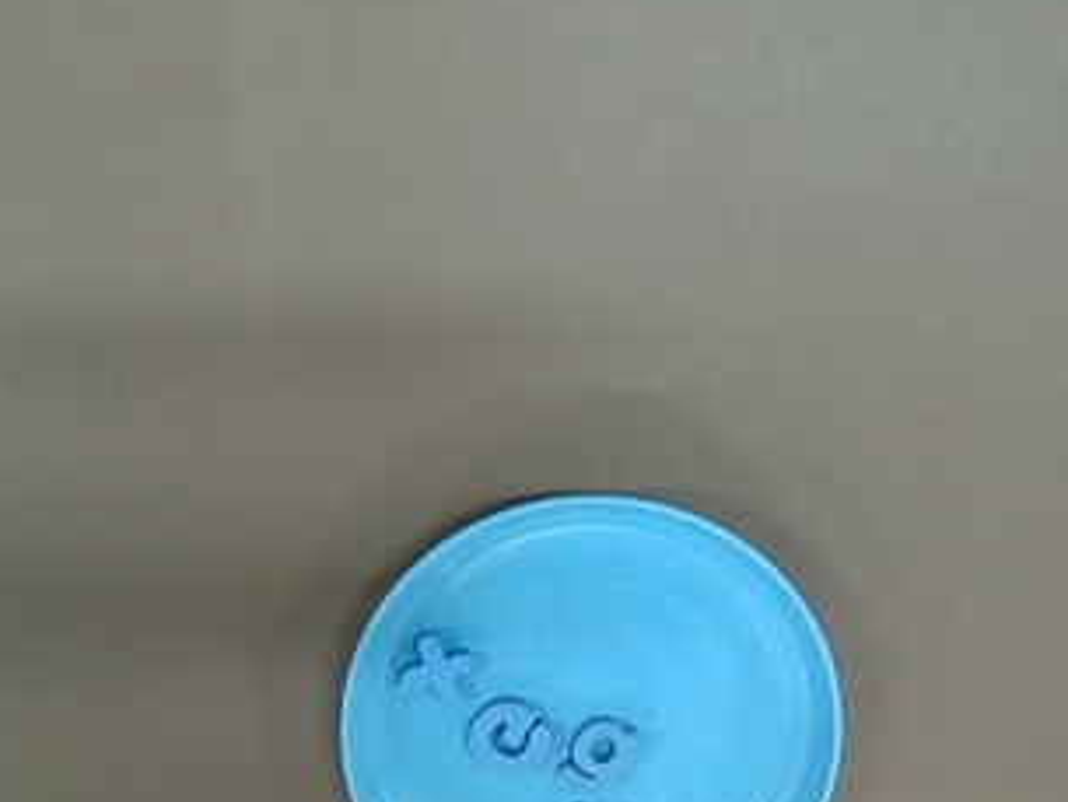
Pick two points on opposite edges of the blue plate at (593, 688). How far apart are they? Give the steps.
Actual size ≈ 19.7 cm
Edge pixels: (341, 730), (842, 730)
Apparent size = 842 − 341 = 501 px
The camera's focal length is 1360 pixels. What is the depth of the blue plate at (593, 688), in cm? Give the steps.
Depth = focal length × actual size ÷ apparent size = 1360 × 19.7 ÷ 501 = 53.5 cm
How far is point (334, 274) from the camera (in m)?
0.510
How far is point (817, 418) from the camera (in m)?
0.533
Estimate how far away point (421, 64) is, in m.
0.494
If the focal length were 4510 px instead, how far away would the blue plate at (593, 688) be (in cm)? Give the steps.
Depth = focal length × actual size ÷ apparent size = 4510 × 19.7 ÷ 501 = 177.3 cm
